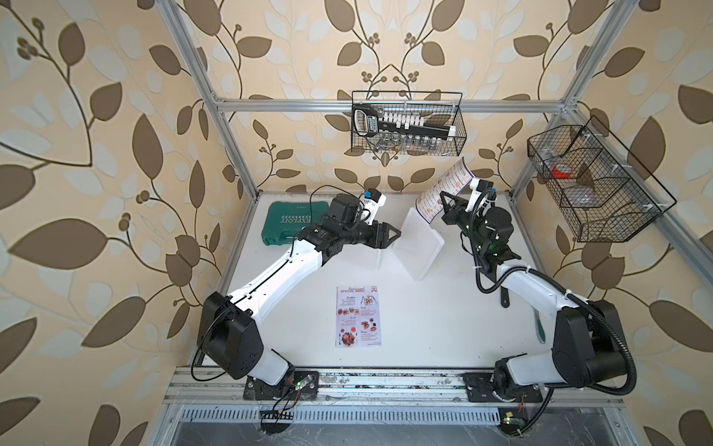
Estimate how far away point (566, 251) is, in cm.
94.9
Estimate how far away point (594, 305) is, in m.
0.45
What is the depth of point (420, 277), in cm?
93.4
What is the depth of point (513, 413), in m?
0.72
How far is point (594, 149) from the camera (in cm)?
79.2
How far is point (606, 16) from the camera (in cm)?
74.7
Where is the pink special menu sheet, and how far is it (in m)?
(357, 317), 0.881 m
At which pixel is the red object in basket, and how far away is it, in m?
(559, 170), 0.820 m
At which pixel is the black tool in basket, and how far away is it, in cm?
(367, 122), 86.9 cm
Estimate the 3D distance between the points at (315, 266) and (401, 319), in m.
0.45
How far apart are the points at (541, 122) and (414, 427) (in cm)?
106.0
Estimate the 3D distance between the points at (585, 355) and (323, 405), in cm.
61.4
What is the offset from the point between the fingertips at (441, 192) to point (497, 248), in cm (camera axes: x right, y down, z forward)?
10.0, 15.2, -12.9
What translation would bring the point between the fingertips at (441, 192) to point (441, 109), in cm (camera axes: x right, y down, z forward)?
3.2, -29.3, 12.2
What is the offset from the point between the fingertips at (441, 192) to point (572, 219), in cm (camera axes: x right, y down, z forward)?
27.9, 7.9, -13.7
